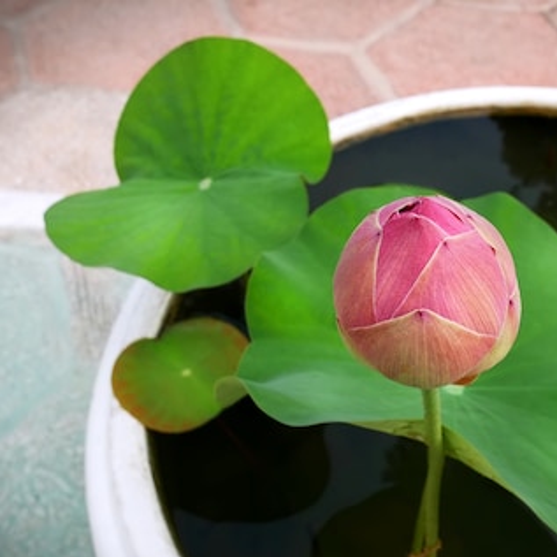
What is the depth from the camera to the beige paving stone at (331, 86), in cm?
138.1
